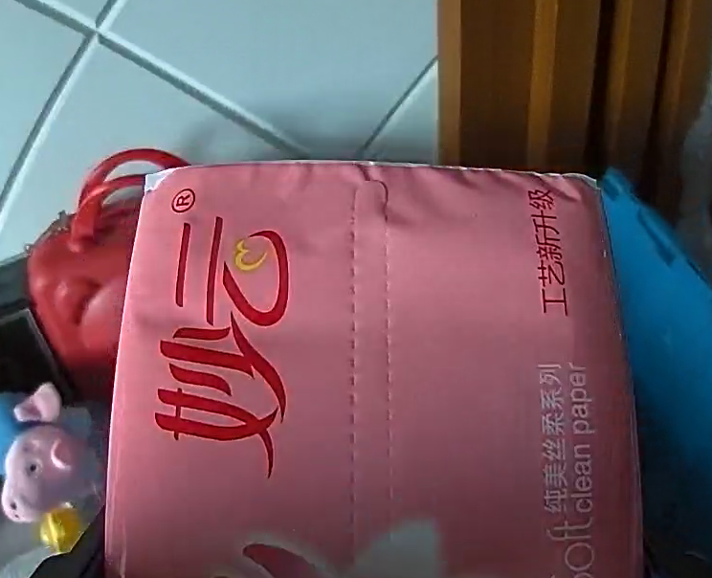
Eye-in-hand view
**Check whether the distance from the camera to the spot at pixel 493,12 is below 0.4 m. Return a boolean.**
false

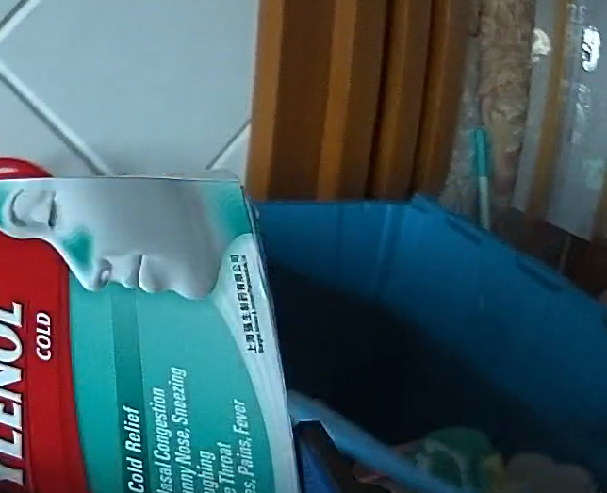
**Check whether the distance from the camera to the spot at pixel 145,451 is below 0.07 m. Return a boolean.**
false

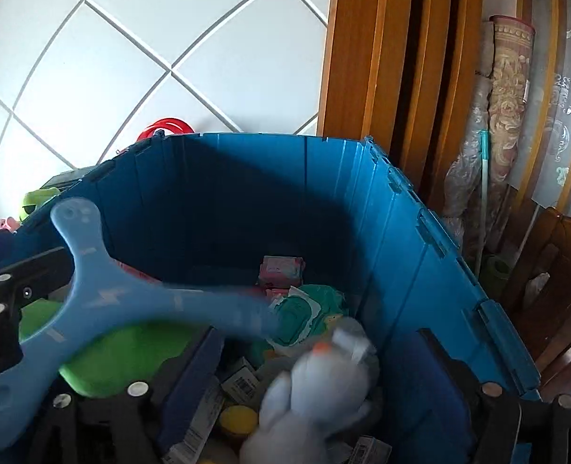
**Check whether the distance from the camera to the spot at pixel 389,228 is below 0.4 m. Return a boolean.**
true

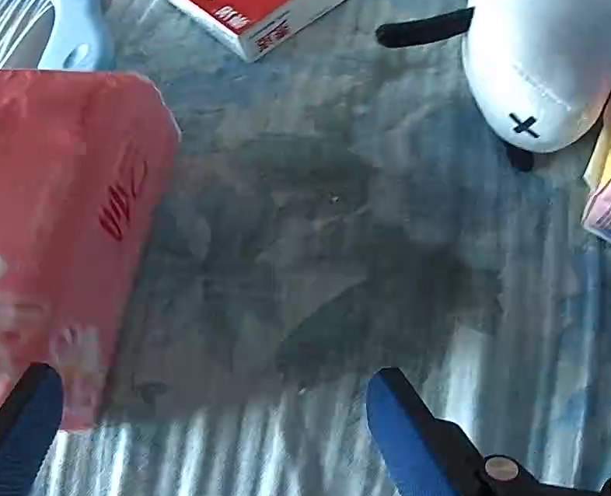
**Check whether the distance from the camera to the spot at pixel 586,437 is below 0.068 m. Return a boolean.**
false

